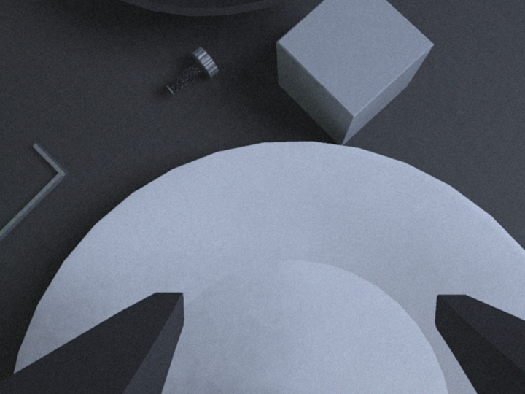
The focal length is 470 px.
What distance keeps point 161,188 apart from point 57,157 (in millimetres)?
55

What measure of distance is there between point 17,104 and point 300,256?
134 millimetres

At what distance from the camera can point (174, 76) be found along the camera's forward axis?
0.193m

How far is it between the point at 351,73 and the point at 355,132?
0.035 meters

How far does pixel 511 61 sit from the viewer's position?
0.186 m

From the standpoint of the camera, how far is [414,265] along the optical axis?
0.167 meters

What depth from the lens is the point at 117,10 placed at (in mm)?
199

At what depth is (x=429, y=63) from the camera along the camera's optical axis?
18.8cm

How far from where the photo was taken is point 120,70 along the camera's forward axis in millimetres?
195

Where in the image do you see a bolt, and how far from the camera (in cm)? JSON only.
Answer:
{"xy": [194, 70], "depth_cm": 18.5}

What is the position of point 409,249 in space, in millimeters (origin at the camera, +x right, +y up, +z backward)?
(53, -19, -167)

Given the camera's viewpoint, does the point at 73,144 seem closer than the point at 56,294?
No

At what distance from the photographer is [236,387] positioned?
0.555 ft

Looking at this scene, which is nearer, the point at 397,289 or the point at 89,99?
the point at 397,289

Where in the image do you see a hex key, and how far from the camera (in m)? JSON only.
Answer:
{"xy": [40, 194], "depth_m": 0.186}

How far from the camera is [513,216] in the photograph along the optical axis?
177 millimetres

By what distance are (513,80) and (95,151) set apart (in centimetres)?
17.0

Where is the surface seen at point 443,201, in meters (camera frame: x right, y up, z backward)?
(0.063, -0.002, -0.162)

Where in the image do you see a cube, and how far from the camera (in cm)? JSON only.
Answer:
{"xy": [348, 62], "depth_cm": 15.2}
